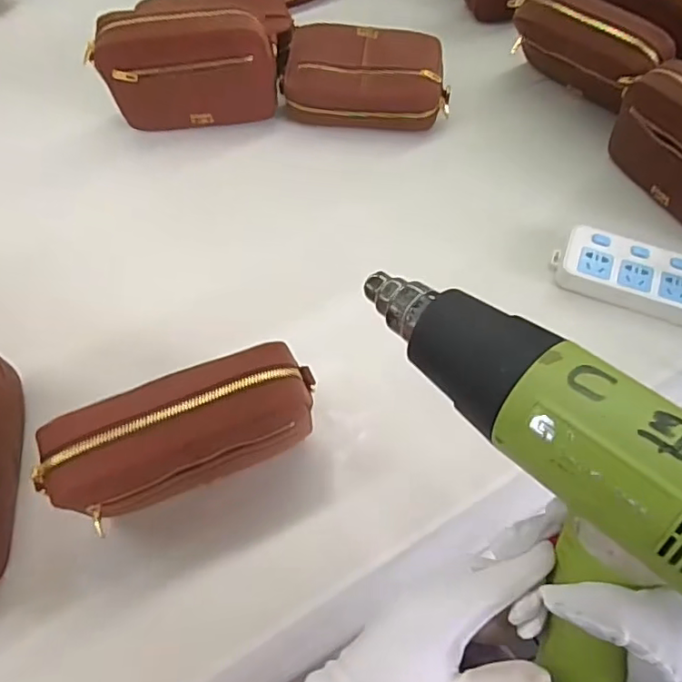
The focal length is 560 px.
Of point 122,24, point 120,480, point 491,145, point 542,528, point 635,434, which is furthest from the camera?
point 491,145

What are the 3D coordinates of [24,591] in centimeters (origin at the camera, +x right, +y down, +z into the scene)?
(-25.1, 20.0, 46.0)

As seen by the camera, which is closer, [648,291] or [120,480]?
[120,480]

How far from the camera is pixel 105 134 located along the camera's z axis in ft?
2.32

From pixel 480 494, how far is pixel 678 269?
0.31 meters

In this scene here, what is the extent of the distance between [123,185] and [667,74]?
60.9cm

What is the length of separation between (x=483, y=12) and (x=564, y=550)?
75.6 cm

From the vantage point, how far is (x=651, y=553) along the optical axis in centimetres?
23.5

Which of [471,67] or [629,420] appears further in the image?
[471,67]

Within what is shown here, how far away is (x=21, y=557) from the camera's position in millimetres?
472

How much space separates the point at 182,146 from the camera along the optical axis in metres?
0.70

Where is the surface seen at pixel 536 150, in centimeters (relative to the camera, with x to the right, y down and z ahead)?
(24.1, -23.4, 68.7)

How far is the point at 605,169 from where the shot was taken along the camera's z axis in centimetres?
65.1

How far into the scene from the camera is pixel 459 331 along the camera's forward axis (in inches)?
18.62

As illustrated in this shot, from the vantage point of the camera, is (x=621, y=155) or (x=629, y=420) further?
(x=621, y=155)

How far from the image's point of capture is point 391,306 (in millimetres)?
350

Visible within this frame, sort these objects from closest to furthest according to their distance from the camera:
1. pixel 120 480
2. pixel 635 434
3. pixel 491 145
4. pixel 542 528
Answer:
pixel 635 434 → pixel 542 528 → pixel 120 480 → pixel 491 145

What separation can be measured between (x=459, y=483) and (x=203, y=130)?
0.52m

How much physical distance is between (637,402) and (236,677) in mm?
355

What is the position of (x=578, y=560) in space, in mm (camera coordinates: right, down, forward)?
(121, 112, 278)

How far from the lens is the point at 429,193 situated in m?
0.68

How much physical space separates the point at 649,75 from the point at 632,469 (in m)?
0.51

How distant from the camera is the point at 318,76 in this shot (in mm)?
666
